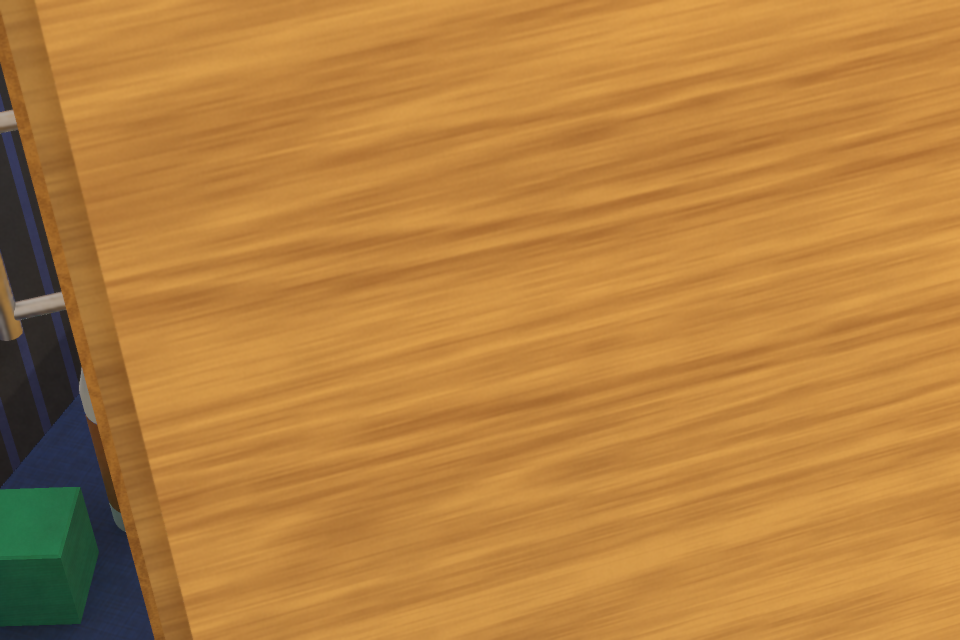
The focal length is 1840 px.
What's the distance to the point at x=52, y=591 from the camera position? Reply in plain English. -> The point at x=52, y=591 sits about 94.7 cm away.
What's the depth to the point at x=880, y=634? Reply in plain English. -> About 48.2 cm.
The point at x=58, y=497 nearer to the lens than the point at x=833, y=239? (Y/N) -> N
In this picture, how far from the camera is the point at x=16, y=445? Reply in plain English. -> That's 121.8 cm.
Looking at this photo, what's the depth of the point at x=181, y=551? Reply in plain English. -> Looks like 39.1 cm.
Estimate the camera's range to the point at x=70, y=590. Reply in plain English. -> 94.6 cm, roughly.
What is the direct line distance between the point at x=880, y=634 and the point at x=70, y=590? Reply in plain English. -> Somewhere around 56.4 cm.
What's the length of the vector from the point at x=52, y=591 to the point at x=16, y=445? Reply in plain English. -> Straight line: 29.0 cm.
